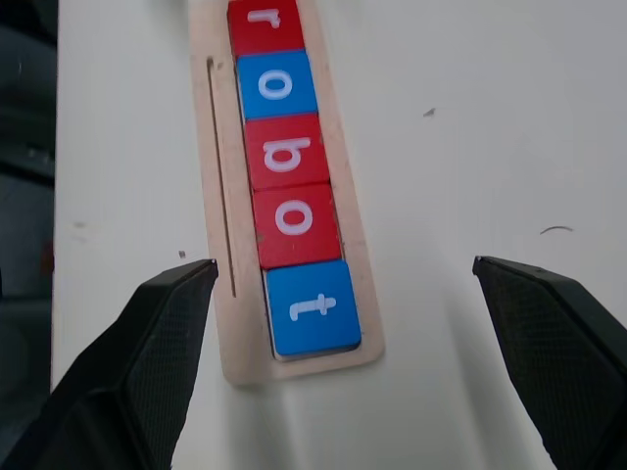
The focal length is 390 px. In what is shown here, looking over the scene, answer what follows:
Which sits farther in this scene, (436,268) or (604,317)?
(436,268)

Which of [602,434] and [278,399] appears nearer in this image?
[602,434]

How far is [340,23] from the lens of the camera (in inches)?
7.12

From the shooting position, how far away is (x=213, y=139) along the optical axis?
15.9cm

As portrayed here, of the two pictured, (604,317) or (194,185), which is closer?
(604,317)

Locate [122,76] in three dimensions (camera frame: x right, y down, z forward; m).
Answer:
(-0.086, -0.074, 0.179)

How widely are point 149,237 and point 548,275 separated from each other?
14.0 centimetres

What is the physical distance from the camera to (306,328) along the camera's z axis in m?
0.135

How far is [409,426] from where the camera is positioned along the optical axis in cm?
14.2

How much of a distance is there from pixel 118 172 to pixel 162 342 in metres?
0.123

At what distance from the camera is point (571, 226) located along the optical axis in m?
0.164

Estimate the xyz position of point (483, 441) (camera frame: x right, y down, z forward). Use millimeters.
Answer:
(66, 78, 143)

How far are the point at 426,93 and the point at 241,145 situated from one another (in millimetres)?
90

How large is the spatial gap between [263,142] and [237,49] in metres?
0.046

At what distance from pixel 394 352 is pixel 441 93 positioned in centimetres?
11.9

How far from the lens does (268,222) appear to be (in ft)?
0.476

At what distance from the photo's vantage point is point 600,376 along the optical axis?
0.200 ft

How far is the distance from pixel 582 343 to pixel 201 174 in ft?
0.446

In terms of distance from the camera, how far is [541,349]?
0.076 metres

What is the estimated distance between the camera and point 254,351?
13.9 cm

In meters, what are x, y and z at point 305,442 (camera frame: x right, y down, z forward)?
(-0.001, 0.075, 0.139)
